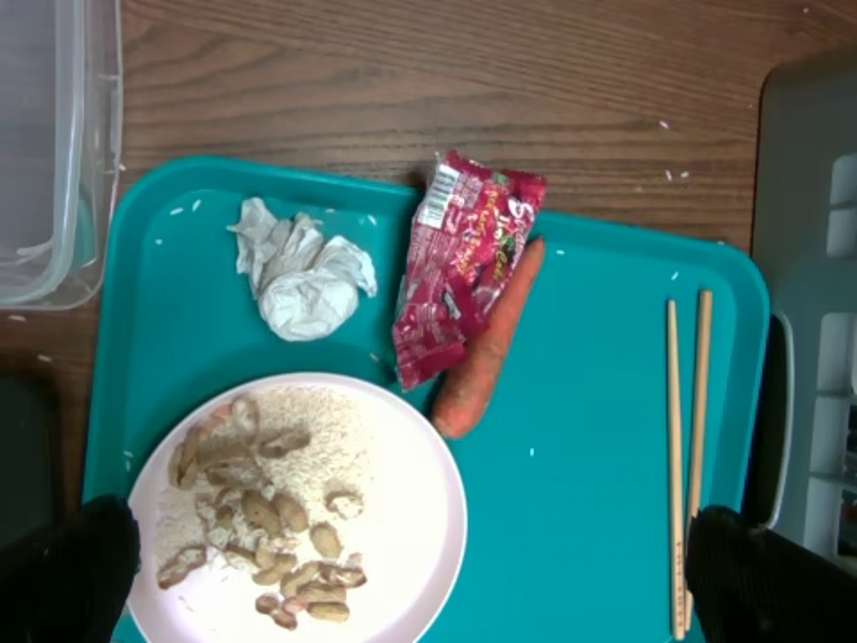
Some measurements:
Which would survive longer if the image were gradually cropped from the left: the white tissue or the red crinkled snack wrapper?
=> the red crinkled snack wrapper
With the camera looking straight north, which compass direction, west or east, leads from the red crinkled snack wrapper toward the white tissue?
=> west
